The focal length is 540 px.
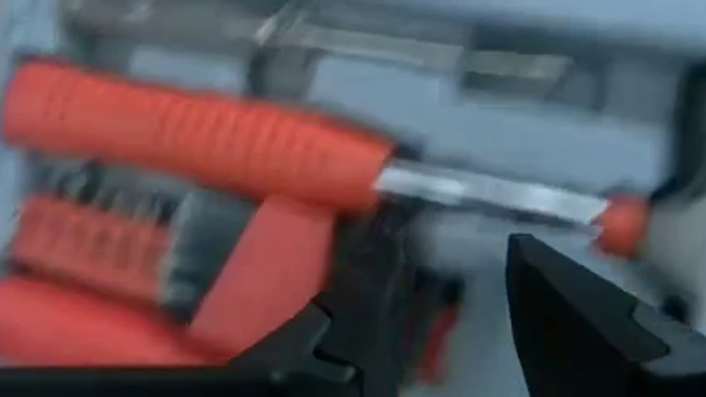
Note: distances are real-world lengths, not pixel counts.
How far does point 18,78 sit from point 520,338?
0.457 feet

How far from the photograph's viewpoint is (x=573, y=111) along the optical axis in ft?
0.37

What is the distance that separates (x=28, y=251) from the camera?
0.489 feet

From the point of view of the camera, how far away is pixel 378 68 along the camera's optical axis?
124mm

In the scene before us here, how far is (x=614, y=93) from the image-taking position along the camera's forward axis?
0.11 meters

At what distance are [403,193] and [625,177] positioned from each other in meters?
0.05

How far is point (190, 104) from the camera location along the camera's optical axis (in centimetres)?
13.2

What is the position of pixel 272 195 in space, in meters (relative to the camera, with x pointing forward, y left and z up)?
(0.126, 0.018, 0.001)

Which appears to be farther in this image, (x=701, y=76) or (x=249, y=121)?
(x=249, y=121)

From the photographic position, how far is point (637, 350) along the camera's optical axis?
59 millimetres

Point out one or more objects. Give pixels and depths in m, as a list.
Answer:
- red-handled tools [198, 140]: 0.129 m

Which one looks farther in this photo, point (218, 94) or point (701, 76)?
point (218, 94)

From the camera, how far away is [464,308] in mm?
117

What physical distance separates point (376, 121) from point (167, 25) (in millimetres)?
62

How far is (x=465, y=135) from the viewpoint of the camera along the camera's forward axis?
117mm

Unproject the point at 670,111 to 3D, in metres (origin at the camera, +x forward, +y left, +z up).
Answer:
(0.106, -0.067, 0.018)

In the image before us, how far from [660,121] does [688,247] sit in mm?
27

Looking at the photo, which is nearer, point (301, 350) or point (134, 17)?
point (301, 350)
